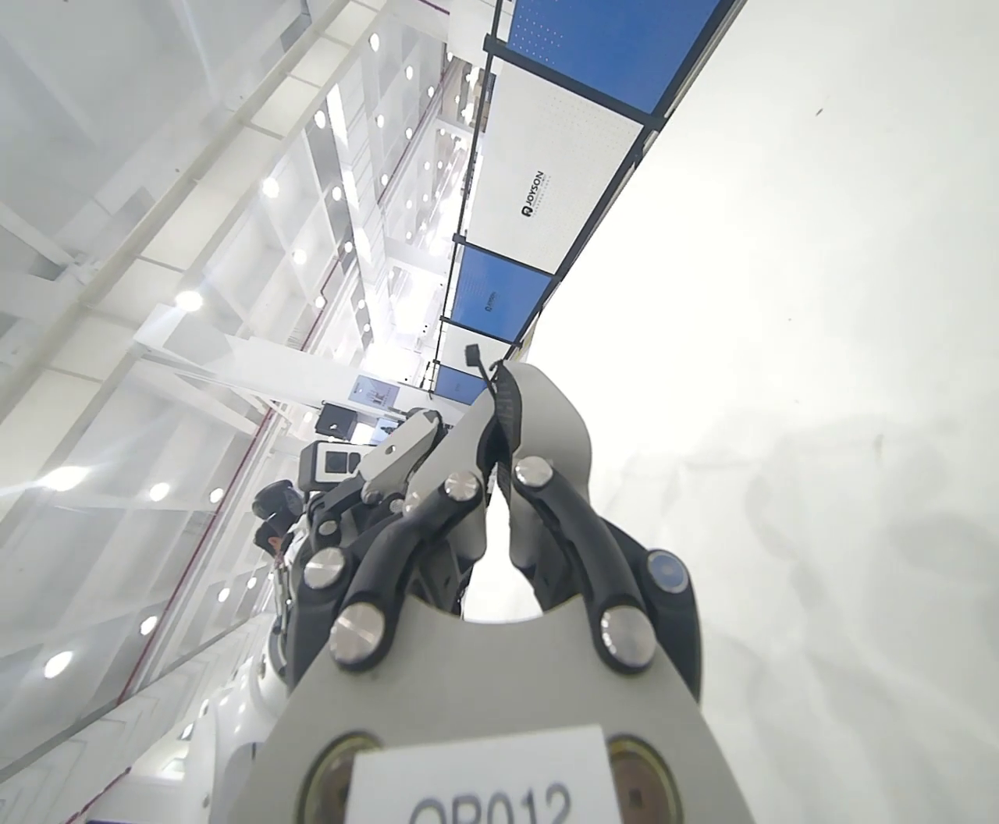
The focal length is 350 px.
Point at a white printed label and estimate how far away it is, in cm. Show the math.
Position in the image: (552, 776)
Edge pixels: (352, 774), (610, 774)
Span in pixels = 610 - 352 = 258 px
Physical span ≈ 3.4 cm
Depth = focal length × physical span / span in pixels = 350 × 3.4 / 258 = 4.6 cm
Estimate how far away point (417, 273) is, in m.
6.478
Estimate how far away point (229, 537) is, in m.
5.700
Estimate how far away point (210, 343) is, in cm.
431.7
